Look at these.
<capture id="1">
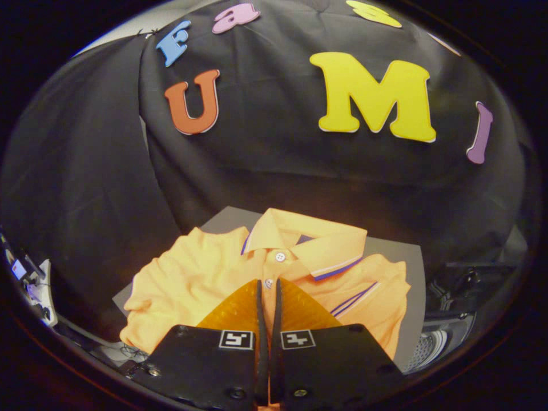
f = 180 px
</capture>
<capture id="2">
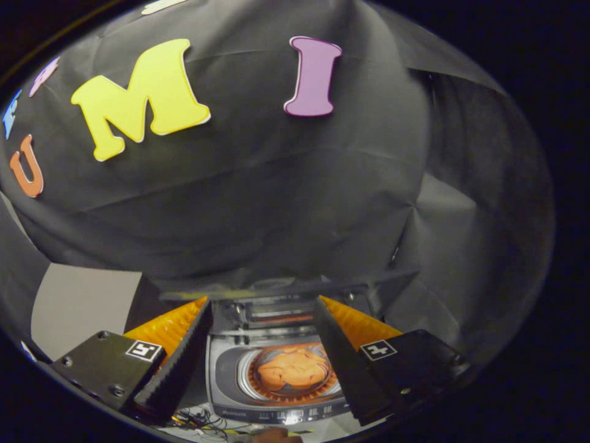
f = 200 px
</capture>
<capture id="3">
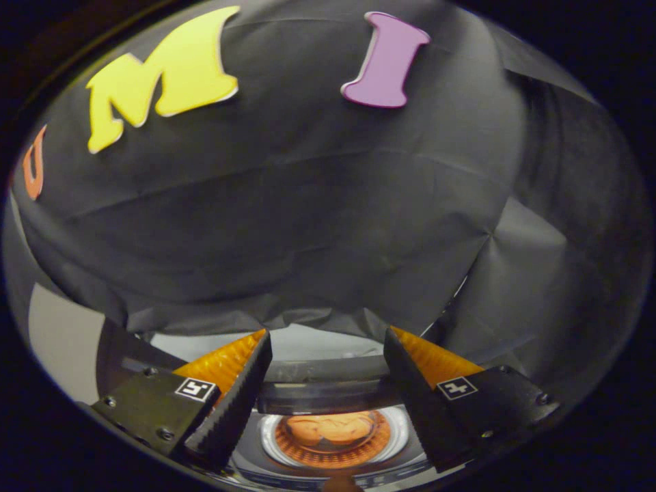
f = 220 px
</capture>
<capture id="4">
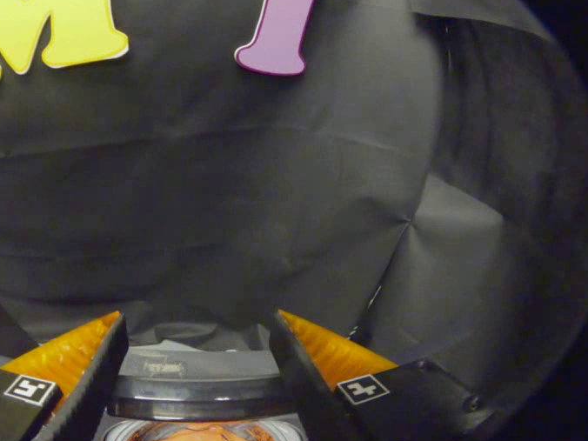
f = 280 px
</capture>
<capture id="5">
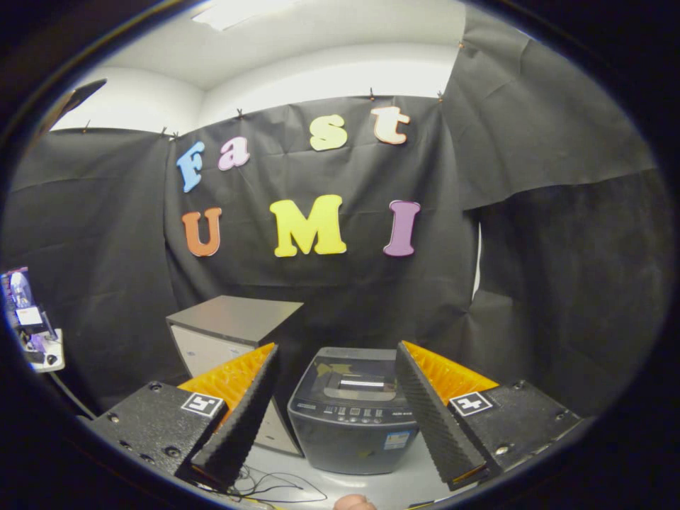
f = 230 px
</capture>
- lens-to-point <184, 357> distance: 56.6 cm.
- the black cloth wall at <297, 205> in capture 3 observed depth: 47.1 cm.
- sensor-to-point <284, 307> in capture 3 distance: 67.0 cm.
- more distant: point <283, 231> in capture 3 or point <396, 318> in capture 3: Point <396, 318> in capture 3.
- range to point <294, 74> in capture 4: 40.8 cm.
